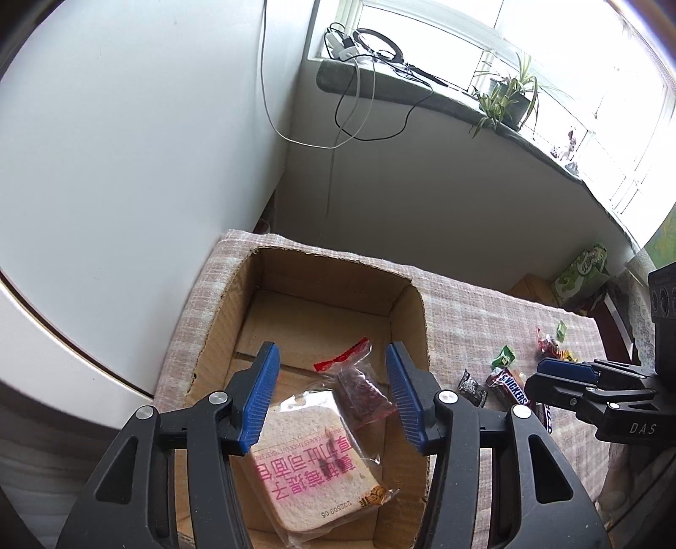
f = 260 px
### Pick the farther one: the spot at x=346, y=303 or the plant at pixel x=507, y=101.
the plant at pixel x=507, y=101

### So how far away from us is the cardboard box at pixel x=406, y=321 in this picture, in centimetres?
24.8 cm

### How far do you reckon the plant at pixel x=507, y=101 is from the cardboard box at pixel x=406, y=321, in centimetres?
58.2 cm

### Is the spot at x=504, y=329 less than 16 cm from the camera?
no

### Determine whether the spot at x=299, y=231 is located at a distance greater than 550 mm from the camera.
yes

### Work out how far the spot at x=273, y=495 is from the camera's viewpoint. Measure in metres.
0.126 m

